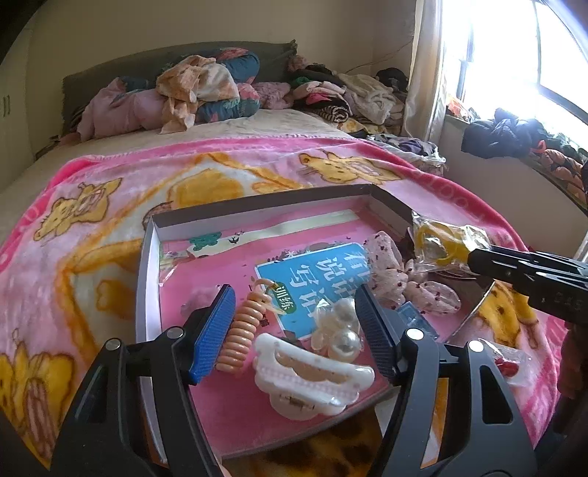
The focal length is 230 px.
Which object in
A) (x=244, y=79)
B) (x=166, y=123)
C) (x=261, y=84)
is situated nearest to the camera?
(x=166, y=123)

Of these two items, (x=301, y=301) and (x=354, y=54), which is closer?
(x=301, y=301)

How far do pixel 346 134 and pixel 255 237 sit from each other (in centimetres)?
77.5

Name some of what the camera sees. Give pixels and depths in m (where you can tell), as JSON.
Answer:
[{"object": "blanket", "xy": [92, 206]}, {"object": "tray", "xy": [149, 279], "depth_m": 0.160}, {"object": "coil tie", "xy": [244, 330]}, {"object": "booklet", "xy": [312, 279], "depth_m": 0.204}]

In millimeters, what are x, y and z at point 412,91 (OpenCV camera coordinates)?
(934, -1112, 1334)

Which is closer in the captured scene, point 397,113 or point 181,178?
point 181,178

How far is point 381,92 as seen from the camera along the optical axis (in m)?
1.394

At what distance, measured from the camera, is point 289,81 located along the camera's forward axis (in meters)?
1.526

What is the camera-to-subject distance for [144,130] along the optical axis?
33.55 inches

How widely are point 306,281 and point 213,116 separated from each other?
1.015 metres

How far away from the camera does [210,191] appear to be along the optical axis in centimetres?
33.8

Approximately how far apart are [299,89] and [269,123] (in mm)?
745

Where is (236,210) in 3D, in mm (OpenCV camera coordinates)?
(-65, -27, 253)

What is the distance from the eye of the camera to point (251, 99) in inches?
38.47

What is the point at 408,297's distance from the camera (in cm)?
16.3

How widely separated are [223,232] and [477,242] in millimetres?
262

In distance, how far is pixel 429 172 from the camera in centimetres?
111.7

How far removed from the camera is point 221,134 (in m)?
0.727
